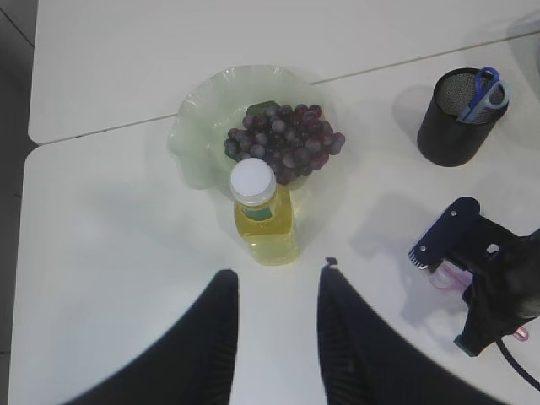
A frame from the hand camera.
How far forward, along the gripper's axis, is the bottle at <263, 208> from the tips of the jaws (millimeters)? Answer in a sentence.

Only counting the approach direction, the bottle at <263, 208> is forward of the fingertip plane by 258 mm.

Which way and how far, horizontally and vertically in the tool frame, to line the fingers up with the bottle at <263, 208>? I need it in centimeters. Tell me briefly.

You'd move 1 cm to the left and 8 cm down.

